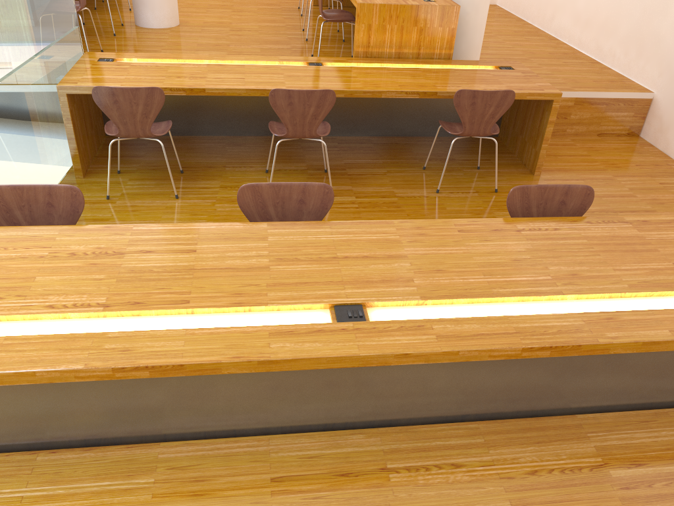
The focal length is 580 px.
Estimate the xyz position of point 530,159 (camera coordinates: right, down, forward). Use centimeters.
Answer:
(141, -68, 424)

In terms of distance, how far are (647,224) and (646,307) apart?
59cm

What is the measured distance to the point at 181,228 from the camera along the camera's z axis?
218 centimetres

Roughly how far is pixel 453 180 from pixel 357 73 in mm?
986

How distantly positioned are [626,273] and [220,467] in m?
1.54

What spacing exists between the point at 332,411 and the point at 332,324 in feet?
0.89

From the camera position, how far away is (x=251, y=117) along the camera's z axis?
4.44 metres

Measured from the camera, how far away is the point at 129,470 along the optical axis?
166cm

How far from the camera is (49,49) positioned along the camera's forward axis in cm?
350

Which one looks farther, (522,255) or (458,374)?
(522,255)

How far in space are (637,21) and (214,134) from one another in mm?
3711

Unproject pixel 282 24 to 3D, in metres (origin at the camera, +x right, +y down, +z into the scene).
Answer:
(-0.57, -2.41, 6.15)

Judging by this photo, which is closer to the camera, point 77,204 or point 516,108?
point 77,204

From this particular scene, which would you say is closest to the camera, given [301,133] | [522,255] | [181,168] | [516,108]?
[522,255]

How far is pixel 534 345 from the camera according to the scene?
5.70 ft

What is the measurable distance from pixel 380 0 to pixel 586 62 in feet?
7.88

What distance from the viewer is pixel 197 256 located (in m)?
2.03

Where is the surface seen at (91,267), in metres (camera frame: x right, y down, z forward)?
(-0.82, 0.05, 1.94)

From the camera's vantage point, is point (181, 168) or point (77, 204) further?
point (181, 168)

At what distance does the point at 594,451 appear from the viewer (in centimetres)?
181

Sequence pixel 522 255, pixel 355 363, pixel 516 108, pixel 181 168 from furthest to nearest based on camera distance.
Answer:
pixel 516 108 > pixel 181 168 > pixel 522 255 > pixel 355 363

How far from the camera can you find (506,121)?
15.2 feet

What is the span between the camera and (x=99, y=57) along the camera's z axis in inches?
156
